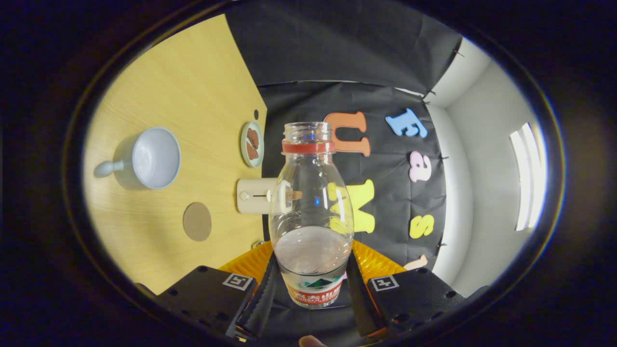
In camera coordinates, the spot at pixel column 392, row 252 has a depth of eight hundred forty-five millimetres.
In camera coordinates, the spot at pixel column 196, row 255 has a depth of two hundred thirty-five millimetres.
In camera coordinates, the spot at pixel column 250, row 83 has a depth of five hundred seventy-three millimetres.
